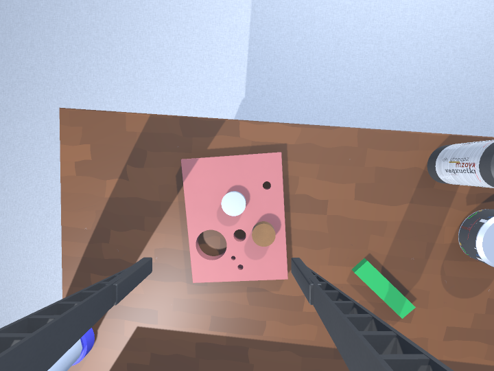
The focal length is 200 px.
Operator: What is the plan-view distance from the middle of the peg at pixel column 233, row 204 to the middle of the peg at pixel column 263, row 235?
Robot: About 6.8 cm
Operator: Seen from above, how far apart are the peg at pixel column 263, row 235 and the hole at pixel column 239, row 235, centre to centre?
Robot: About 3.9 cm
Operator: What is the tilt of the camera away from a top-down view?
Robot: About 6°
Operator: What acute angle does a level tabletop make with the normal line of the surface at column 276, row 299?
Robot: About 90°
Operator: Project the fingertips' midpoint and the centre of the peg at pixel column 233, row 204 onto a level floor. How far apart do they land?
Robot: About 1.6 cm
